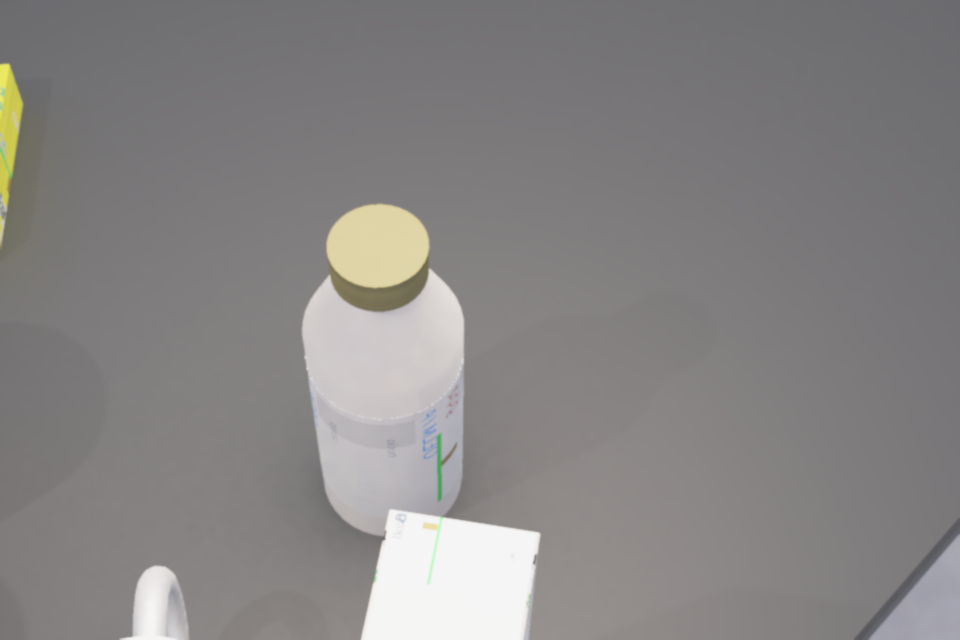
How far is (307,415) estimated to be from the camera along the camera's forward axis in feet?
1.966

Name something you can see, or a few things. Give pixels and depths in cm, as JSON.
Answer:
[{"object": "bottle", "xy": [385, 372], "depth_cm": 48.3}]

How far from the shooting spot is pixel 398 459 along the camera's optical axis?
524mm

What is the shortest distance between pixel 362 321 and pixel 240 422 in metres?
0.140

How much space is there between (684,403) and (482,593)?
8.90 inches

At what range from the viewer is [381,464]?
526mm

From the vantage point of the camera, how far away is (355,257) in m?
0.463

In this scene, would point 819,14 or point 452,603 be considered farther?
point 819,14

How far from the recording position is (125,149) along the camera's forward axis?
66.8cm

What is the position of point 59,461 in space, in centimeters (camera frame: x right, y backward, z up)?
(-15.6, -58.7, -5.3)

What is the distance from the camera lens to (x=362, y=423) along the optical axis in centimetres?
50.4

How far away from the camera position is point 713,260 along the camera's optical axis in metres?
0.642

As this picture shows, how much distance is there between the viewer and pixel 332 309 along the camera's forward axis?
48.0 centimetres

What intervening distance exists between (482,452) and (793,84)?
229 millimetres

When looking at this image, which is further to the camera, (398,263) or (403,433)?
(403,433)

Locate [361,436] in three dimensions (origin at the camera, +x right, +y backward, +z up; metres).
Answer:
(-0.038, -0.512, -0.038)

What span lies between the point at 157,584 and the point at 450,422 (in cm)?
10.9

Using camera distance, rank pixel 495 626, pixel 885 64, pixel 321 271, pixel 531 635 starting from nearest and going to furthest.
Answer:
pixel 495 626
pixel 531 635
pixel 321 271
pixel 885 64
